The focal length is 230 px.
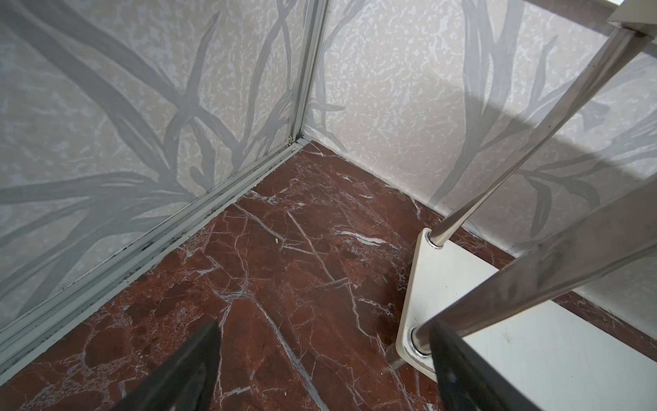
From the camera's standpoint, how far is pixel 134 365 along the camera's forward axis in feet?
0.738

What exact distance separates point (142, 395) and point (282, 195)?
37.6 centimetres

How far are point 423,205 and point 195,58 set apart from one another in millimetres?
496

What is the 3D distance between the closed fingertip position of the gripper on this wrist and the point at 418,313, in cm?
22.3

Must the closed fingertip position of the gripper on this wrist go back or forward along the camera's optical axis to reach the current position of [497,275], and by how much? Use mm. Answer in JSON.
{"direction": "forward", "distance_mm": 84}

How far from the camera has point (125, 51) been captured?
234 millimetres

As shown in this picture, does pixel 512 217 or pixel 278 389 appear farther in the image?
pixel 512 217

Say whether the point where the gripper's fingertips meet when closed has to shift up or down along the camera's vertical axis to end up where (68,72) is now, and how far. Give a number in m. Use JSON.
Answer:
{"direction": "up", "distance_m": 0.161}

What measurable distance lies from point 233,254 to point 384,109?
0.414 meters

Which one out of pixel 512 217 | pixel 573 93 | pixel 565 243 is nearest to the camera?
pixel 565 243

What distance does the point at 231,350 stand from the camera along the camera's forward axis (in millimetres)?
255

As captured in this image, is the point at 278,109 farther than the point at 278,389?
Yes

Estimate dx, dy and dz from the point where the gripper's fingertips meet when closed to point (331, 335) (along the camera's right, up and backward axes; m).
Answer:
(0.006, -0.106, -0.201)

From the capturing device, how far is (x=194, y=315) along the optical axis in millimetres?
266

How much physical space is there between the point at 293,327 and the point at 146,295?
174mm

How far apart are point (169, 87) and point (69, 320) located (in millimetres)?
267

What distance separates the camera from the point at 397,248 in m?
0.427

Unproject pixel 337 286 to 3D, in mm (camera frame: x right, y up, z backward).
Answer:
(15, -113, -343)

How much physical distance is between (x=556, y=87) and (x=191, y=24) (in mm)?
547

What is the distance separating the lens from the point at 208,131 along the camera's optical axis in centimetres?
37.9

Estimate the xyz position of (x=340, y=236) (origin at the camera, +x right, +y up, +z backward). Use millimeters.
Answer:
(23, -53, -406)

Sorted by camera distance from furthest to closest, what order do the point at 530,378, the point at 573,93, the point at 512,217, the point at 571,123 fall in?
1. the point at 512,217
2. the point at 571,123
3. the point at 530,378
4. the point at 573,93

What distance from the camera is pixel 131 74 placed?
9.73 inches

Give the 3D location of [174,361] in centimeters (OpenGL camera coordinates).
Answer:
(-4.8, -4.6, -7.2)

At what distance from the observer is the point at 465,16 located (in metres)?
0.384

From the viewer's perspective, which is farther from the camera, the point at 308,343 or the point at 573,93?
the point at 308,343

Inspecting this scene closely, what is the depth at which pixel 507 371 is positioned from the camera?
260 millimetres
